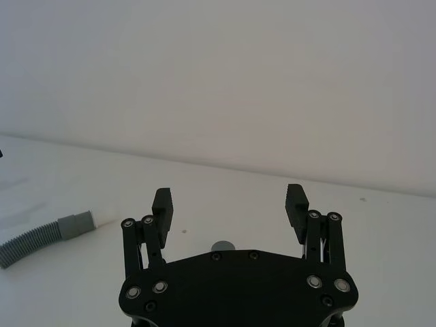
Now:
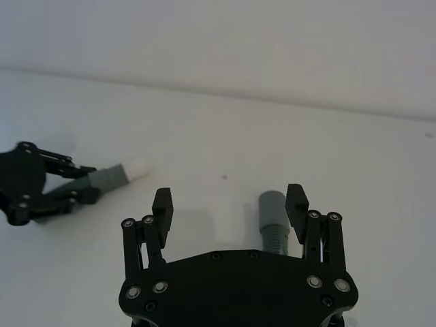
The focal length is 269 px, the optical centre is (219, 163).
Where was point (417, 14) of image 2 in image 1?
[342, 107]
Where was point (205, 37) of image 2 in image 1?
[181, 111]
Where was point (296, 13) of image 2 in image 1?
[253, 99]
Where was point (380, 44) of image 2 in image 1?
[319, 126]
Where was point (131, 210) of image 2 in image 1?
[94, 254]
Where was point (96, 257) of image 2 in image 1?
[52, 296]
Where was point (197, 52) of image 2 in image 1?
[174, 123]
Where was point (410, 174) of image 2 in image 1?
[346, 232]
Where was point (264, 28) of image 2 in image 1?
[229, 108]
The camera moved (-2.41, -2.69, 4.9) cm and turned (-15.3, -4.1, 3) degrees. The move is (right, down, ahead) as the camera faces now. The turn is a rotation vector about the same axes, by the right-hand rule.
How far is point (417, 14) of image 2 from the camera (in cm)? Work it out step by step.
In image 1: (342, 107)
Lens distortion: small
With the camera's turn undone = (342, 107) rotated by (15.3, 4.1, -3) degrees = (375, 13)
Shift in x = 375 - 417 = -42 px
Pixels from centre = 375 - 219 = 156 px
Depth = (focal length * move right - pixels from centre * move ahead) / shift = (269 * (-2.41) - 156 * 4.9) / (-42) = (-648.29 - 764.4) / (-42) = -1412.69 / (-42) = 33.6 cm
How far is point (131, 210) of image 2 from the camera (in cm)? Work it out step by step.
In image 1: (94, 254)
Lens distortion: small
With the camera's turn undone = (94, 254) rotated by (15.3, 4.1, -3) degrees = (125, 183)
Shift in y = 183 - 210 = -27 px
Pixels from centre = 183 - 163 = 20 px
Depth = (focal length * move down - pixels from centre * move ahead) / shift = (269 * (-2.69) - 20 * 4.9) / (-27) = (-723.61 - 98) / (-27) = -821.61 / (-27) = 30.4 cm
